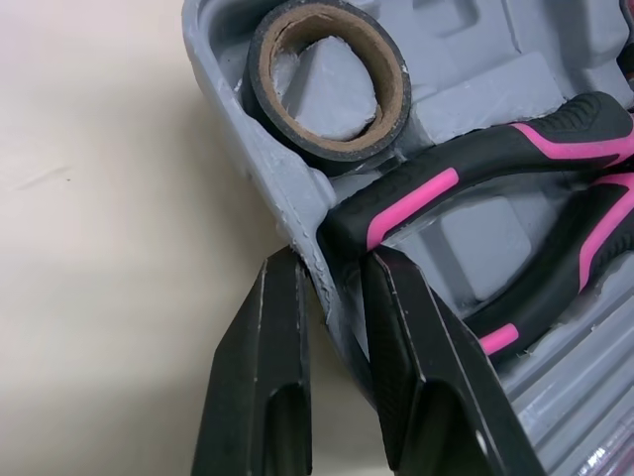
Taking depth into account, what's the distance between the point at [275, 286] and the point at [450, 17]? 10.2 centimetres
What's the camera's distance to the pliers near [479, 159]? 9.5 centimetres
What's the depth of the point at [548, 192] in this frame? 12.1 centimetres
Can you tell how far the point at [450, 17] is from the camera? 11.8 centimetres
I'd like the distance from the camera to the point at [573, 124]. 10.6 centimetres
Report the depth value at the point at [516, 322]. 10.1 centimetres
